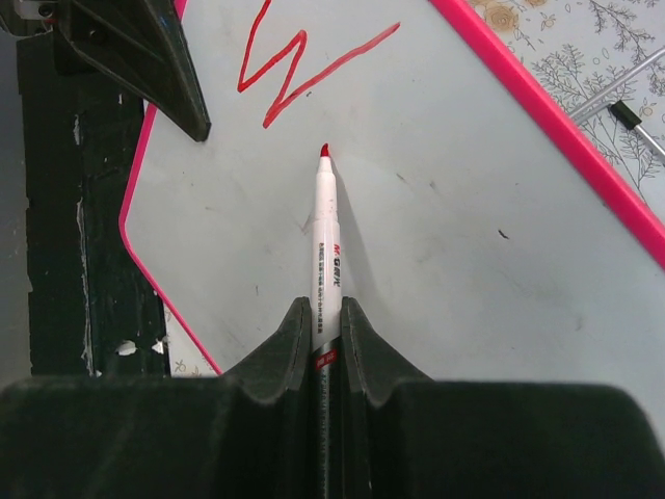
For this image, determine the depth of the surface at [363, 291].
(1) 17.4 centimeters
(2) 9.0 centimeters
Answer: 1
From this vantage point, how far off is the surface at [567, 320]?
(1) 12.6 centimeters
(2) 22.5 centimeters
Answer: 1
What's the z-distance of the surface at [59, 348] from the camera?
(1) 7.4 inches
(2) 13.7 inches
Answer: 2
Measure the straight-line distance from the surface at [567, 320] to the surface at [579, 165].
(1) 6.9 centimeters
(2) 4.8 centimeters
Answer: 2
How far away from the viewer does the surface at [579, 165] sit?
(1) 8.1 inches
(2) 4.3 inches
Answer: 2
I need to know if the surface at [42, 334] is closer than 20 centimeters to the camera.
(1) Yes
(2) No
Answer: 2
